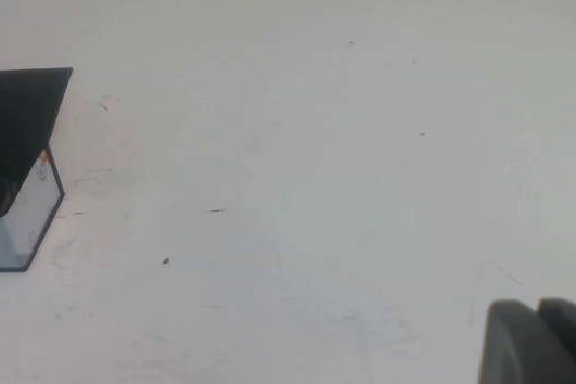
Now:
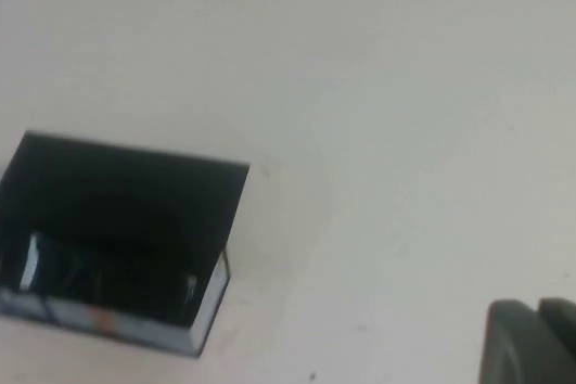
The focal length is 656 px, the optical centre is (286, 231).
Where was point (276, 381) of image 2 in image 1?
[121, 272]
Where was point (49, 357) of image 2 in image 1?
out of view
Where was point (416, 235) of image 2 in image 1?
[269, 131]
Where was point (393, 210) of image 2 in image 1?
[243, 116]
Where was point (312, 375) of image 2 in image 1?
[165, 260]
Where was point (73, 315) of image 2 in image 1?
out of view
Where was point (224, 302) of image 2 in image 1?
[57, 216]
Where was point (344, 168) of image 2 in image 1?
[189, 93]
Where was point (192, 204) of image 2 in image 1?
[5, 111]
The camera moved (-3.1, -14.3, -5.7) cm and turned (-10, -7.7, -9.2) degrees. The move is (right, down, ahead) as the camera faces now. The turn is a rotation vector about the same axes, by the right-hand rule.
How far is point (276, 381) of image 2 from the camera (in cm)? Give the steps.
Match in image 1: (121, 272)
Lens distortion: small
Corrected for the turn = (121, 272) rotated by (10, 7.7, 9.2) degrees = (216, 138)
Disparity in y = 138 - 381 = -243 px
Pixels from centre = 138 - 231 = -93 px
Depth = (focal length × move down - pixels from centre × move ahead) / disparity = (656 × (-14.3) - (-93) × (-5.7)) / (-243) = (-9380.8 - 530.1) / (-243) = -9910.9 / (-243) = 40.8 cm
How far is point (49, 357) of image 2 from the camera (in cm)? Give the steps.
Match in image 1: out of view, so can't triangulate
Depth ≈ 43.3 cm
